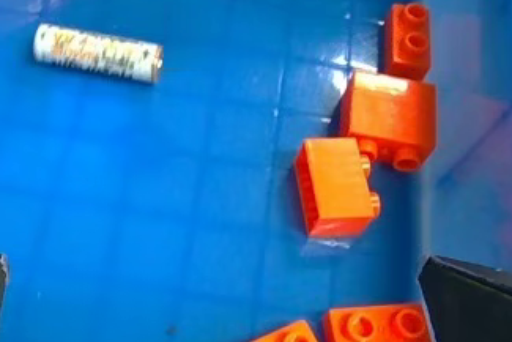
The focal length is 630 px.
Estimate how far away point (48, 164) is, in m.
0.21
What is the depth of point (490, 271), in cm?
8.7
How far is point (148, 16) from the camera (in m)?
0.24
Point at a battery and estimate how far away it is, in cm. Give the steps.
Location: (60, 46)
Edges: (33, 40), (162, 65)
Apparent span = √((162 − 33)² + (65 − 40)²) = 131 px
True span ≈ 4.7 cm
Distance = focal length × true span ÷ apparent span = 630 × 4.7 ÷ 131 = 22.6 cm
